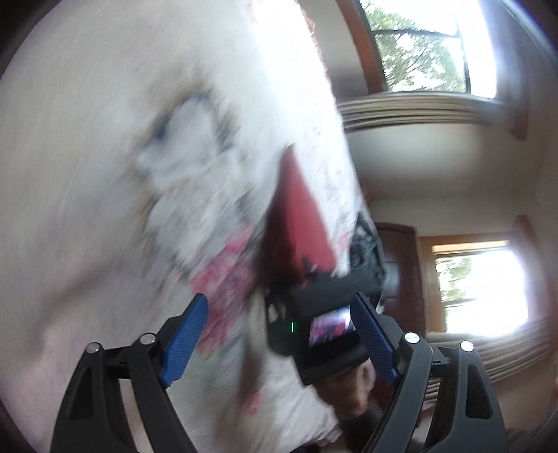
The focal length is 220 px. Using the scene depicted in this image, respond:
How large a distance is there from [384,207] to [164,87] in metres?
2.455

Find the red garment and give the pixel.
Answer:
(296, 216)

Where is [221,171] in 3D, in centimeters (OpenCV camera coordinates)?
(-5.3, -6.0, 18.6)

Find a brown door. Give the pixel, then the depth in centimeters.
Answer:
(398, 265), 161.9 centimeters

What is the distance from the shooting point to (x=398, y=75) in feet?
4.242

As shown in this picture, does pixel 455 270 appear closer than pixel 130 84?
No

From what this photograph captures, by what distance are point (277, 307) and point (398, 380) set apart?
19.8 centimetres

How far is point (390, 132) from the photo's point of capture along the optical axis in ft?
5.209

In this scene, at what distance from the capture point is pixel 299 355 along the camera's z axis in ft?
0.551

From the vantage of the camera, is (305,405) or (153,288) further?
(305,405)

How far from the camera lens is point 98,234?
0.082 meters

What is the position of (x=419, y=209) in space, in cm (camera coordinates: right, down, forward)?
(156.7, -31.1, 201.3)

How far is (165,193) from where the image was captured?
0.128 meters

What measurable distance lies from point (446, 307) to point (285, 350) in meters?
1.968

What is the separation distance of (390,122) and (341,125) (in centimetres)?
68.4

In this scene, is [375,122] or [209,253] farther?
[375,122]

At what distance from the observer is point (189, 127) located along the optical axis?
0.480 ft

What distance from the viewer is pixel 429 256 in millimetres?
1641

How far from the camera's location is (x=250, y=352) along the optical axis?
0.684 ft

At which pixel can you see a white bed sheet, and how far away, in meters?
[105, 174], 0.085 meters
